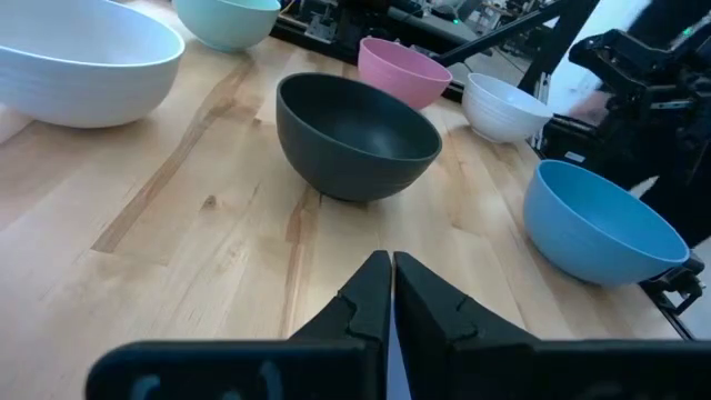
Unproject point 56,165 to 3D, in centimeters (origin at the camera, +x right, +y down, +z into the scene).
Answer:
(-22.1, -2.8, 26.0)

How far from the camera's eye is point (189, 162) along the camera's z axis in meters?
0.31

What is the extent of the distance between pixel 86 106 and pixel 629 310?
20.86 inches

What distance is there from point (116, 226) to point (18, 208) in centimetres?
5.5

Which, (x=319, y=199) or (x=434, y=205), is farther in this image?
(x=434, y=205)

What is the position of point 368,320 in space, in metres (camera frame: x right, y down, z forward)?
(0.002, 0.021, 0.064)

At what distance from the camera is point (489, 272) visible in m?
0.34

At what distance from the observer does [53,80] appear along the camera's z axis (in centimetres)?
25.1

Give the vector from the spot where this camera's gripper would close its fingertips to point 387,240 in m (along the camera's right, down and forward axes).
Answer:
(0.015, 0.014, 0.212)

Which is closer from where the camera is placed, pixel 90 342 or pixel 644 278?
pixel 90 342

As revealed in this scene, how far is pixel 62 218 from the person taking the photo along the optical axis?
230 millimetres

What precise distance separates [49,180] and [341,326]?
0.931 ft

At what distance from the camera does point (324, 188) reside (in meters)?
0.33

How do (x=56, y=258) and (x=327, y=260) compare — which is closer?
(x=56, y=258)

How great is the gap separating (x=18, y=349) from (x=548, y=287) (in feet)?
1.29

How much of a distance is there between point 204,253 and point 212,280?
2.3cm

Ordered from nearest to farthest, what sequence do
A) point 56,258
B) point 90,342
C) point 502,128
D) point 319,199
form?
point 90,342, point 56,258, point 319,199, point 502,128

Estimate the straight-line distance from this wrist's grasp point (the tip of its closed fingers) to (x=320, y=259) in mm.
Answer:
176

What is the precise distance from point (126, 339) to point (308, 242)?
0.14 metres

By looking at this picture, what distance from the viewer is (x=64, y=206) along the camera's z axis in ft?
0.78

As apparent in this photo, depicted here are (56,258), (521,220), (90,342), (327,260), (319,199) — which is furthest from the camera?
(521,220)

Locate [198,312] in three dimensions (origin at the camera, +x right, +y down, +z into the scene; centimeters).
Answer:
(-9.6, 6.5, 21.4)

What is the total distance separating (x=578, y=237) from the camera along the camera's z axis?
34.8cm

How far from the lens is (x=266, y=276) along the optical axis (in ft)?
0.82

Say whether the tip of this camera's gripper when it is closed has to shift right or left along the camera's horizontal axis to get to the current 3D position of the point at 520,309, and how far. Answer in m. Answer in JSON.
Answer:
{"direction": "right", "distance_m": 0.131}

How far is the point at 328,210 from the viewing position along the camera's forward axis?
12.86 inches

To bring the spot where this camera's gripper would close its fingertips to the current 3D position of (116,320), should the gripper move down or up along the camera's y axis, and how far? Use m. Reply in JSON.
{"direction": "down", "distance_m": 0.045}
